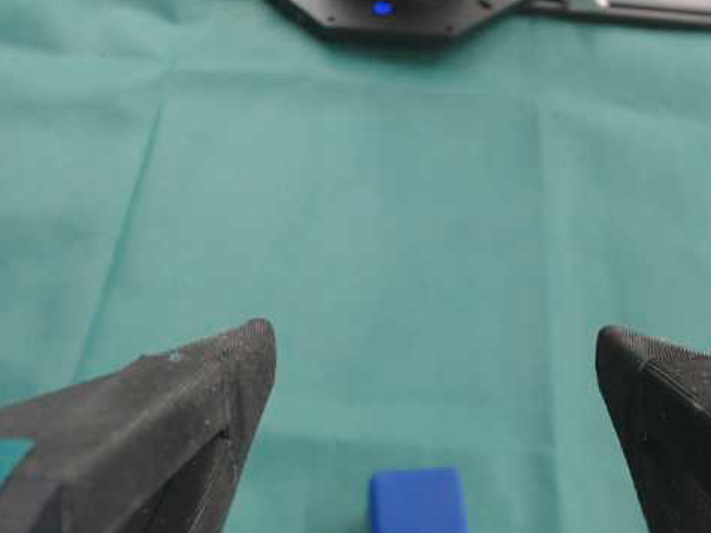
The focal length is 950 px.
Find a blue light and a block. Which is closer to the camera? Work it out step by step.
Blue light: at (381, 9), depth: about 63.0 cm
Block: at (417, 524), depth: about 39.4 cm
Depths: 39.4 < 63.0
Answer: block
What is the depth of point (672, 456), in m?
0.136
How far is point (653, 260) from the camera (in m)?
0.547
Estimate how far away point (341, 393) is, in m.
0.475
